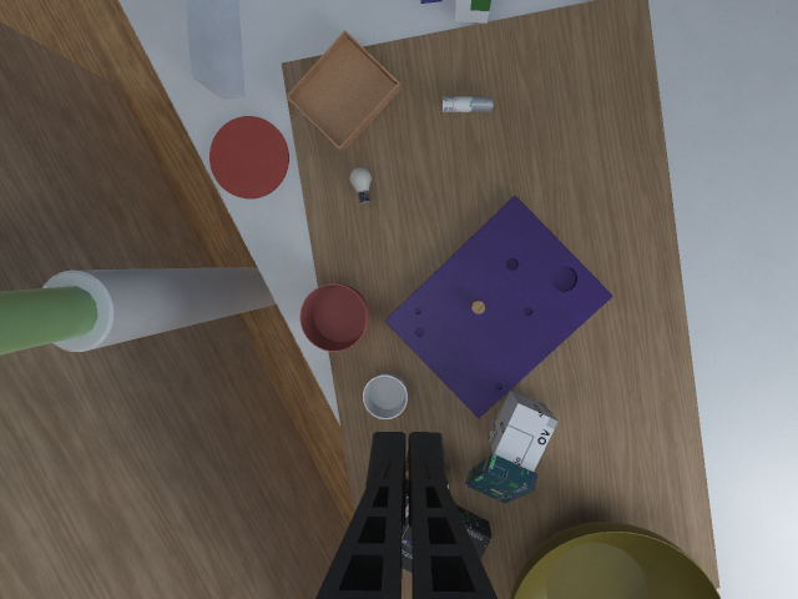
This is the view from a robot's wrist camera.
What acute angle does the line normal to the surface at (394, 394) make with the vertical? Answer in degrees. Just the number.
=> 0
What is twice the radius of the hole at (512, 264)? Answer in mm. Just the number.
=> 13
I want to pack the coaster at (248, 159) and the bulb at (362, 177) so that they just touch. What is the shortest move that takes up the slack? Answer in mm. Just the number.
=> 71
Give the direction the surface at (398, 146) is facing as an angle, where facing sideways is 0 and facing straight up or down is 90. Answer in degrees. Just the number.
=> 90
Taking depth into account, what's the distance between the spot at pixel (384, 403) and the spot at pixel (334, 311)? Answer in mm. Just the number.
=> 113
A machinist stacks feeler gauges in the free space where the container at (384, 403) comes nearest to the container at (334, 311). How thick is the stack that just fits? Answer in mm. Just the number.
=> 41
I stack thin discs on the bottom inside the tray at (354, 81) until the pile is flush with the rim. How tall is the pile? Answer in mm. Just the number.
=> 14
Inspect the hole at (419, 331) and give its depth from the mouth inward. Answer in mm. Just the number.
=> 5
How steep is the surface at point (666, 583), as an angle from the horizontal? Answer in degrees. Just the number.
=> 35
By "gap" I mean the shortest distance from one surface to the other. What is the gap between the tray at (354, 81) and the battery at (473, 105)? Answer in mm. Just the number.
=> 45
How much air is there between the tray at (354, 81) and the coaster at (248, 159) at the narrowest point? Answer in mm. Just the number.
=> 30
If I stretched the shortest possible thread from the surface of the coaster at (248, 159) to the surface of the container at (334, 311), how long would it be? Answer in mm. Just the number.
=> 119
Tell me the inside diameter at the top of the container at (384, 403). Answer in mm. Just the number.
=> 44
